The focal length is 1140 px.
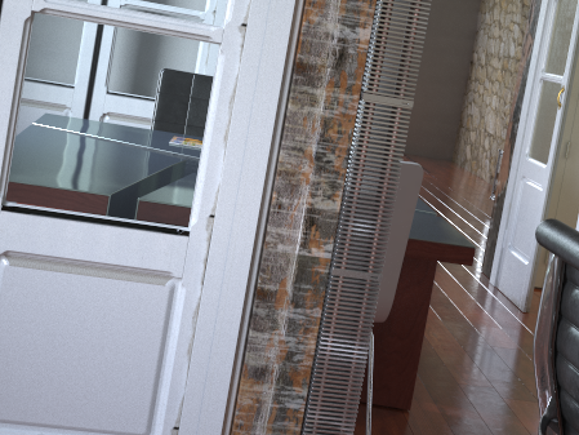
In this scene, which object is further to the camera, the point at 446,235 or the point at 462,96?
the point at 462,96

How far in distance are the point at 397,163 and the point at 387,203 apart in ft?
0.31

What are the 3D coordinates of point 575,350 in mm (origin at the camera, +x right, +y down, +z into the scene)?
(371, 172, 1469)

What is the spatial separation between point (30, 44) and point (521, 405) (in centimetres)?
241

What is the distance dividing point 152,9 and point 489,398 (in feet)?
7.43

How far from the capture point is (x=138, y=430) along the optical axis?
2.65 m

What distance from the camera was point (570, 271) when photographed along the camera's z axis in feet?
4.90

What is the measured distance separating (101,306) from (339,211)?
0.56 meters

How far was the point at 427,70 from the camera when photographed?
1228 centimetres

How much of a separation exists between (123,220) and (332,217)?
457 mm

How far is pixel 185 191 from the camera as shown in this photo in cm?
256

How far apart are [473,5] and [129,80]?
10162mm

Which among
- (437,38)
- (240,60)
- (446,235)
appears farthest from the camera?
(437,38)

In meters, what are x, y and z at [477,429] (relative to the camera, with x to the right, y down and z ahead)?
(0.63, 0.70, 3.82)

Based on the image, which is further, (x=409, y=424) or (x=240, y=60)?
(x=409, y=424)

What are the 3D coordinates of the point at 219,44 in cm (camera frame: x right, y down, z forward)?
(-15, -38, 250)

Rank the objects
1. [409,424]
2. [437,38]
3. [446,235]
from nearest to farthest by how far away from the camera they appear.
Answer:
[446,235], [409,424], [437,38]

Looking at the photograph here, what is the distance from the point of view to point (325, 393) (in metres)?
2.61

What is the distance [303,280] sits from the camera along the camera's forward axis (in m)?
2.58

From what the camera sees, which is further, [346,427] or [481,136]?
[481,136]

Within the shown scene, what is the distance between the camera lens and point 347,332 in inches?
102

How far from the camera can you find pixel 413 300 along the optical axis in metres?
3.82

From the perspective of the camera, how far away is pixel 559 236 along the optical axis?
4.76 feet
